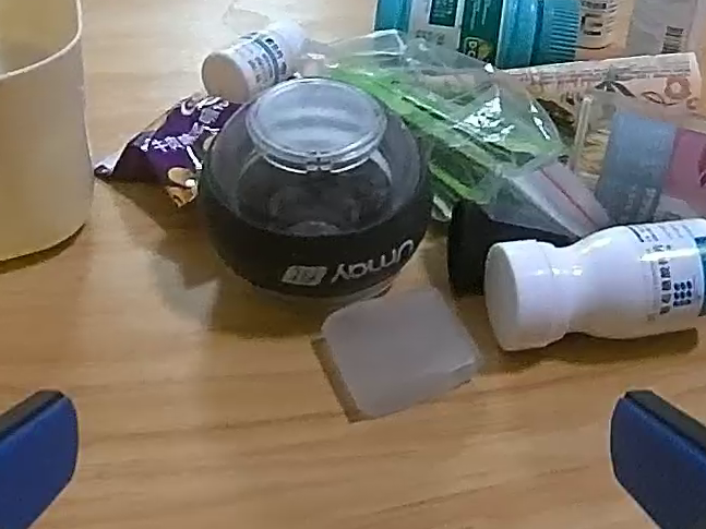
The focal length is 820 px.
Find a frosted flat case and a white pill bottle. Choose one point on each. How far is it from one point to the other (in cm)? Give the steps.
Frosted flat case: pixel (396, 351), depth ≈ 22.8 cm
White pill bottle: pixel (607, 283), depth ≈ 22.4 cm
Offset across the image ≈ 6.3 cm
Depth offset = 22.8 − 22.4 = 0.4 cm
Distance = √(offset across the image² + depth offset²) = √(6.3² + 0.4²) = 6.3 cm
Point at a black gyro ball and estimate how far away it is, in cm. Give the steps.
Location: (314, 206)
Edge pixels: (228, 120), (401, 268)
Span in pixels = √((401 − 228)² + (268 − 120)²) = 228 px
Physical span ≈ 6.7 cm
Depth = focal length × physical span / span in pixels = 820 × 6.7 / 228 = 24.1 cm
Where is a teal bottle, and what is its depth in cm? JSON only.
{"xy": [470, 5], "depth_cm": 35.1}
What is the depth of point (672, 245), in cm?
22.9
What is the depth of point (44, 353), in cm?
23.0
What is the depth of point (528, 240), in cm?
24.8
